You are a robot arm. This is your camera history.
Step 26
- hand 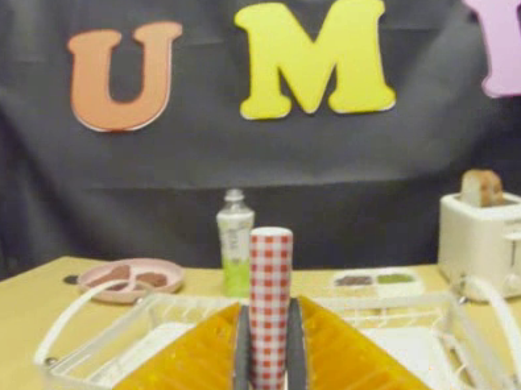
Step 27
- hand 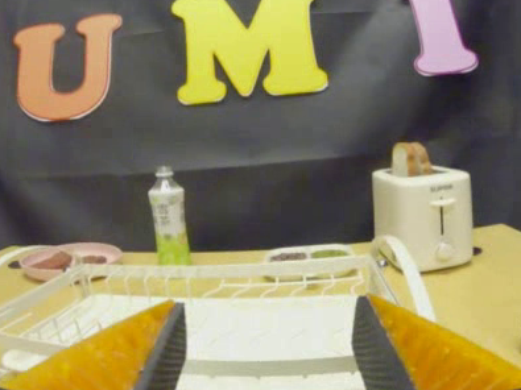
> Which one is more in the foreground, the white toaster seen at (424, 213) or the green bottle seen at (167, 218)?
the white toaster
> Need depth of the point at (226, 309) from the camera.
around 527 mm
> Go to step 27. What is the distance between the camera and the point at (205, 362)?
around 278 mm
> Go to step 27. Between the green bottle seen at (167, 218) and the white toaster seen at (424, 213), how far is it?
around 413 mm
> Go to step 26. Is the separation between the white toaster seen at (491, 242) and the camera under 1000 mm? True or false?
true
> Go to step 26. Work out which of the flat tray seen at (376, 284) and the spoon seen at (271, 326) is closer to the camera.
the spoon
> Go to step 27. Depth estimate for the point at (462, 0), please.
around 860 mm
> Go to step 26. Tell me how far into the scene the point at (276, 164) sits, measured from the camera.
around 957 mm
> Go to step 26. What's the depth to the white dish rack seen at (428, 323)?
around 537 mm
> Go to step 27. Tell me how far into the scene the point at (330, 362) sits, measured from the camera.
around 266 mm
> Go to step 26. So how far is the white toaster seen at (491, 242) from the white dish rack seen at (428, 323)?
around 171 mm
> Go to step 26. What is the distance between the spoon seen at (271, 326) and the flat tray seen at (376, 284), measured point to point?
around 664 mm
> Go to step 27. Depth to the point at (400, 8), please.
around 894 mm
